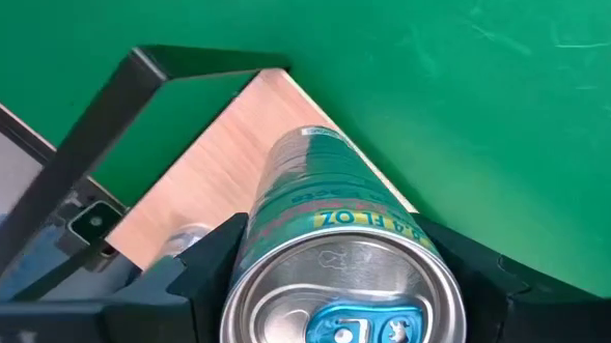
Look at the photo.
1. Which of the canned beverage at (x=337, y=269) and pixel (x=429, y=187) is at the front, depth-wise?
The canned beverage at (x=337, y=269).
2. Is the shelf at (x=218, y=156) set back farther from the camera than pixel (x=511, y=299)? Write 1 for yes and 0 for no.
1
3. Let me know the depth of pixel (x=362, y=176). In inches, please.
4.4 in.
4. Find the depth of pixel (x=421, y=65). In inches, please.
9.7 in.
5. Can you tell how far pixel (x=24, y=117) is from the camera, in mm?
286 mm.
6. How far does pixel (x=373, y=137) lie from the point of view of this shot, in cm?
26.9 cm.
